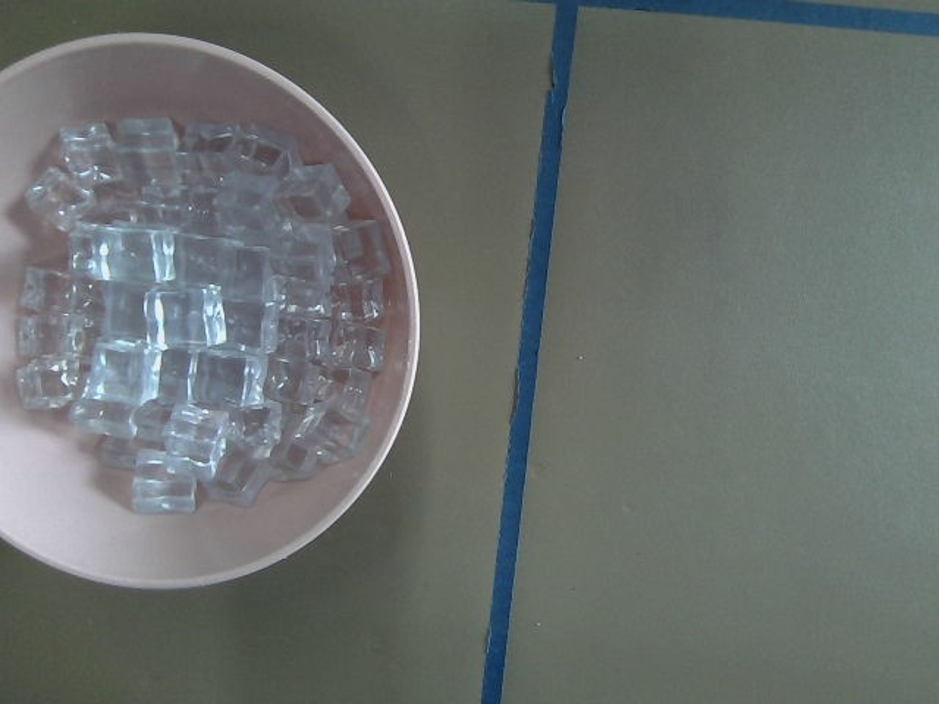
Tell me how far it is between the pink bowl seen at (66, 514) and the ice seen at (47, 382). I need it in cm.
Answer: ~6.1 cm
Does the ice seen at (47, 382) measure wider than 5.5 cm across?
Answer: nope
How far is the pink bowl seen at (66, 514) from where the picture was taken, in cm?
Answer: ~28.1 cm
